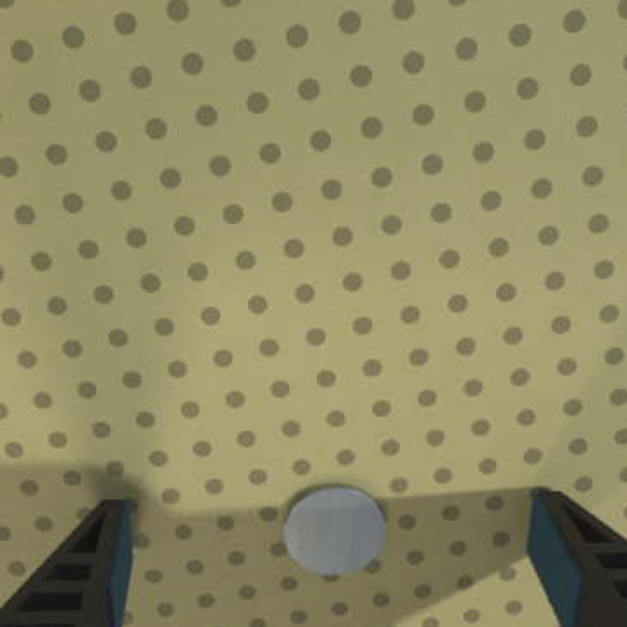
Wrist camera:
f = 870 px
Camera view: the spot at pixel column 271, row 6 left or right of the gripper? left
What is the forward (approach-axis) distance from the jaw tips to the spot at pixel column 271, row 6 (inches)? Just the number. 0.2
